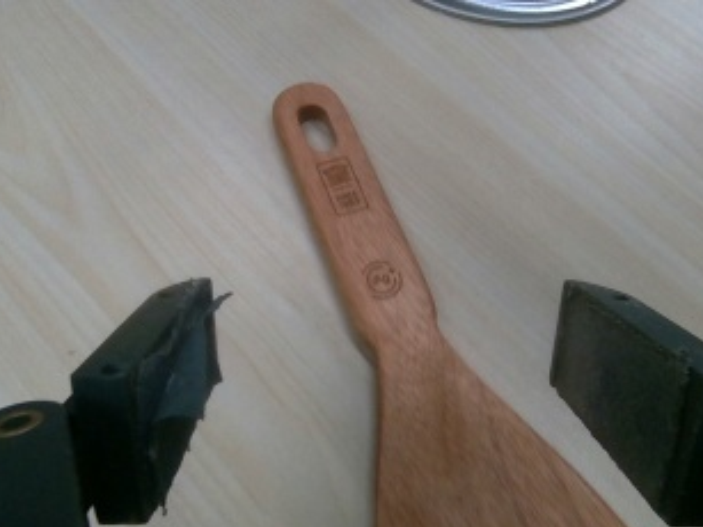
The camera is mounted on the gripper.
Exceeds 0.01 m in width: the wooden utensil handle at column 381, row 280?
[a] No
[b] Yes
[b] Yes

